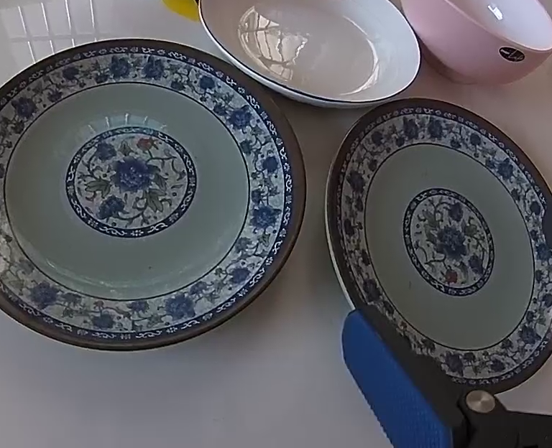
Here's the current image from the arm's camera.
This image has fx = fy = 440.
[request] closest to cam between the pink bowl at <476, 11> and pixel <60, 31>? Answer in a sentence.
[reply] From the camera's viewpoint, the closer of the pink bowl at <476, 11> and pixel <60, 31> is pixel <60, 31>.
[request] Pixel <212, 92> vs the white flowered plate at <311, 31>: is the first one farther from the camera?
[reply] no
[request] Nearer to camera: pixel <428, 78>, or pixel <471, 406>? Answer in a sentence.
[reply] In this photo, of pixel <428, 78> and pixel <471, 406>, the one closer to the camera is pixel <471, 406>.
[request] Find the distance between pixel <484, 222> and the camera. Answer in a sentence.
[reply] From the viewpoint of this photo, pixel <484, 222> is 28.1 centimeters away.
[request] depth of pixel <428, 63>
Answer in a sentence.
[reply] Looking through the camera, pixel <428, 63> is about 34.8 centimeters away.
